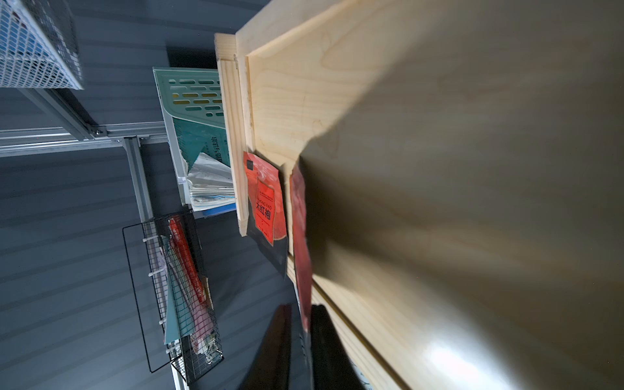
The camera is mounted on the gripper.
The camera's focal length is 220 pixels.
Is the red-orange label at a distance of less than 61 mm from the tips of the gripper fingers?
nope

